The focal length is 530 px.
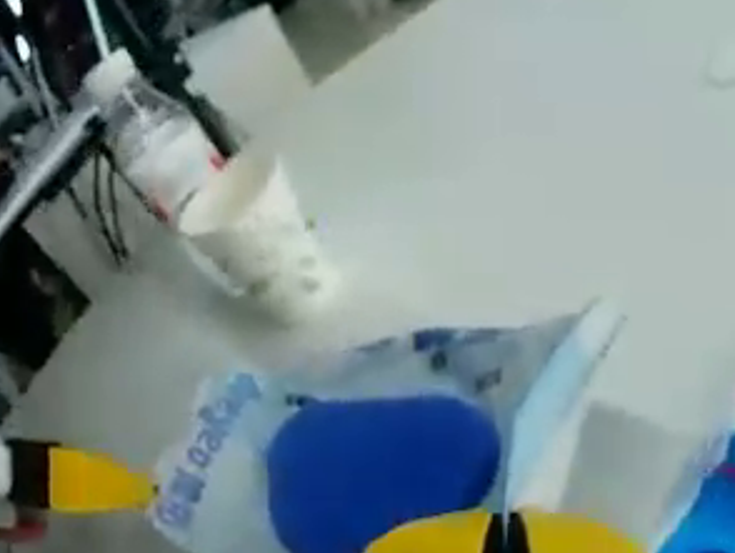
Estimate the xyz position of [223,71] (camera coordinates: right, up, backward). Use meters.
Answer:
(-0.532, 0.698, -1.719)

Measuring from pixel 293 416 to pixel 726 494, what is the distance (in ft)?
0.545

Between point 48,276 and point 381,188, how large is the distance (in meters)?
1.720

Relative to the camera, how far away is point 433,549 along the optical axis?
0.272ft

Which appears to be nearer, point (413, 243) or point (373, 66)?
point (413, 243)

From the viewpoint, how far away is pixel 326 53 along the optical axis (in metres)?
3.276

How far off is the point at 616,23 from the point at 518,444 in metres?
0.399

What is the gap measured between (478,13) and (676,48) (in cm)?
29.0

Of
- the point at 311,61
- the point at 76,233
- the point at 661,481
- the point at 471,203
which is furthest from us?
the point at 311,61

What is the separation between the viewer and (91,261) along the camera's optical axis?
160.8 centimetres

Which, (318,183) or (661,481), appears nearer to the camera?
(661,481)

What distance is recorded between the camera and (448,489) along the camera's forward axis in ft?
0.516

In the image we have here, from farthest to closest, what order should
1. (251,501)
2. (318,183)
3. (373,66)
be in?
(373,66), (318,183), (251,501)

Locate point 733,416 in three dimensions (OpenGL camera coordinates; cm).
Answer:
(11.9, -4.9, -14.1)

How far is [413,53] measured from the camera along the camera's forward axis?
0.536m

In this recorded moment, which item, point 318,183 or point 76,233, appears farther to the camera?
point 76,233

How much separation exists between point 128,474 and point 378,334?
0.138 meters

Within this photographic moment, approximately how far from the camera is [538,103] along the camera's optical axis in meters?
0.340

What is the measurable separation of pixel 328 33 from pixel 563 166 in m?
3.754

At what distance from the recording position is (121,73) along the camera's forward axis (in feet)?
0.898

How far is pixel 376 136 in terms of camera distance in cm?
42.4

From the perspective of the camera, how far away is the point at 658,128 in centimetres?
25.9

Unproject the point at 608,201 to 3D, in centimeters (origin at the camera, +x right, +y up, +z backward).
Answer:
(11.9, 3.7, -24.1)
